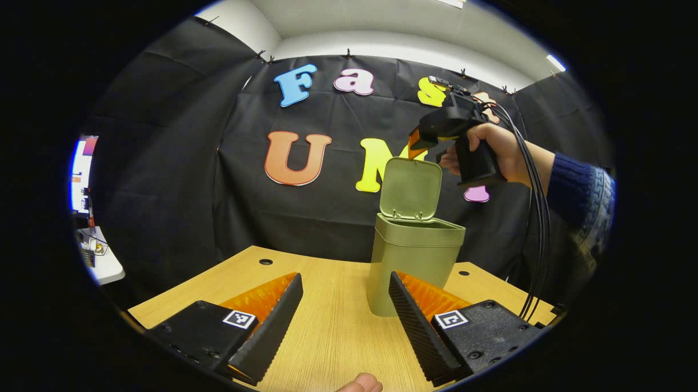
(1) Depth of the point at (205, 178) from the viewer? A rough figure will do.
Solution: 64cm
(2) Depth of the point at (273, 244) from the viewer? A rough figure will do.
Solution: 76cm
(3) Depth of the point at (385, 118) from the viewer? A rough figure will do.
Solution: 83cm
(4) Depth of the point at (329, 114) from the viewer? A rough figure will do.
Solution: 81cm
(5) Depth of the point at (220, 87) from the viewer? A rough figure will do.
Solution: 57cm
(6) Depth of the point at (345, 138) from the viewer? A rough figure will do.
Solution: 82cm
